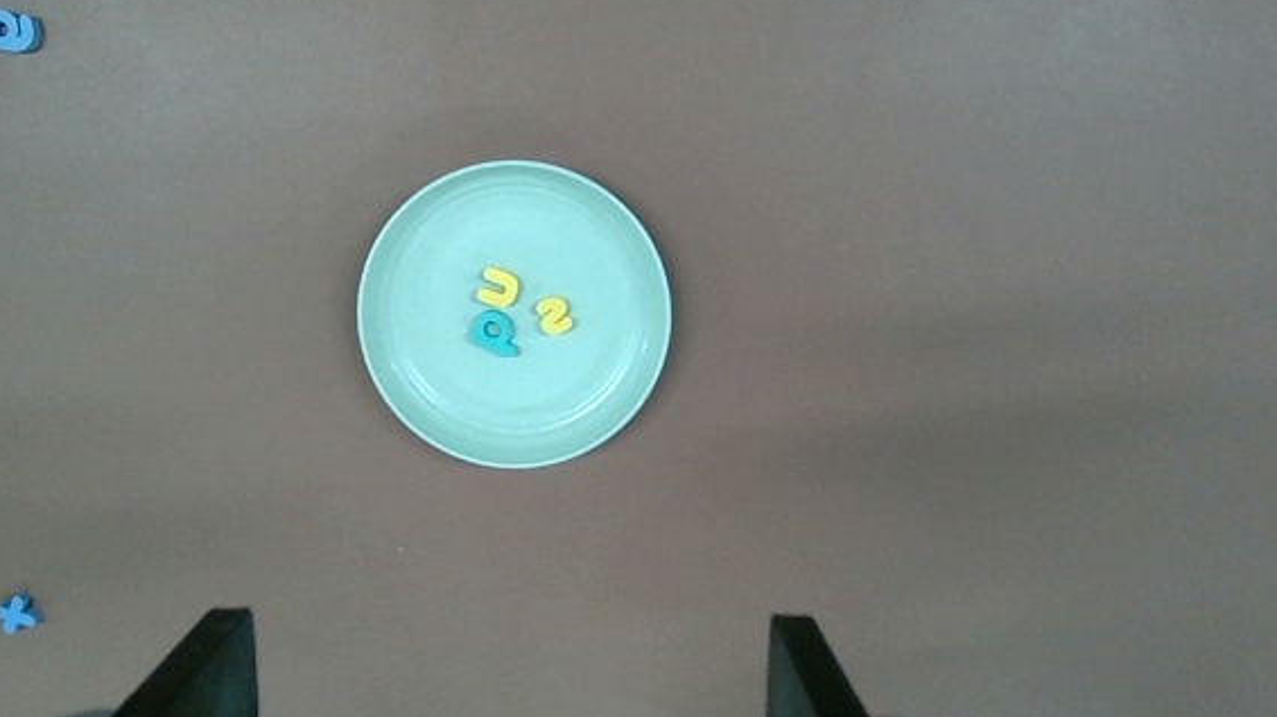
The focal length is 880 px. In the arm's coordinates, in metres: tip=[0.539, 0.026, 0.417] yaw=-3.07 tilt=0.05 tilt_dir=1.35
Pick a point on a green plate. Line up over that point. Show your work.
Green plate: at (417, 378)
Spot straight below the gripper: (562, 307)
Gap right in the picture ≈ -0.097 m
Gap up in the picture ≈ -0.046 m
Picture right, in the arm's axes = (cos(yaw), sin(yaw)) = (cos(-3.07), sin(-3.07)) = (-0.997, -0.072)
Picture up, in the arm's axes = (-sin(yaw), cos(yaw)) = (0.072, -0.997)
Move = gap right × picture right + gap up × picture up = -0.097 × (-0.997, -0.072) + (-0.046) × (0.072, -0.997) = (0.093, 0.053) m
Target = tip + move = (0.539, 0.026) + (0.093, 0.053) = (0.632, 0.079) m
Distance to move = √(0.093² + 0.053²) = 0.107 m
Lined up to begin with (within 0.02 m)? 0.107 ≥ 0.02, so no
